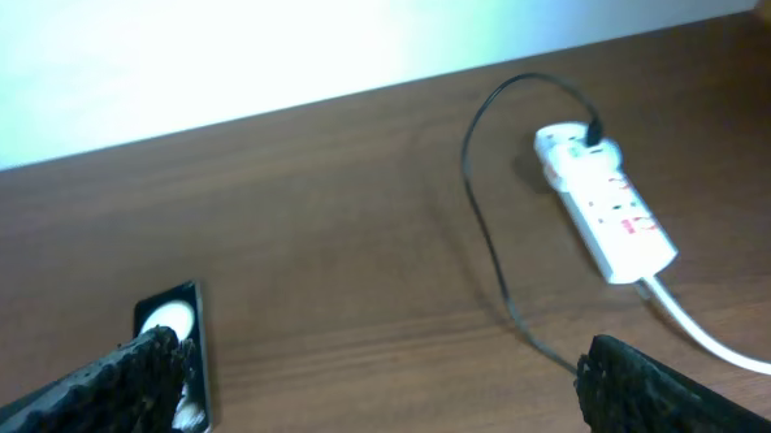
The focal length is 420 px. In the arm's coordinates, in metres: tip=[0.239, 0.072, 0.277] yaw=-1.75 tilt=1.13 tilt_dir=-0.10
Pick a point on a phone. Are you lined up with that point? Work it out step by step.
Phone: pixel (172, 308)
Where the gripper would land, going straight down: below the picture
Error right in the picture ~ -0.279 m
Error up in the picture ~ 0.161 m
Picture right, in the arm's axes = (cos(yaw), sin(yaw)) = (cos(-1.75), sin(-1.75)) = (-0.178, -0.984)
Picture up, in the arm's axes = (-sin(yaw), cos(yaw)) = (0.984, -0.178)
Move = error right * picture right + error up * picture up = -0.279 * (-0.178, -0.984) + 0.161 * (0.984, -0.178) = (0.208, 0.246) m
New position = tip + move = (0.239, 0.072) + (0.208, 0.246) = (0.447, 0.318) m
Distance to move = sqrt(0.208**2 + 0.246**2) = 0.322 m
Lined up (within 0.02 m)? 0.322 >= 0.02, so no
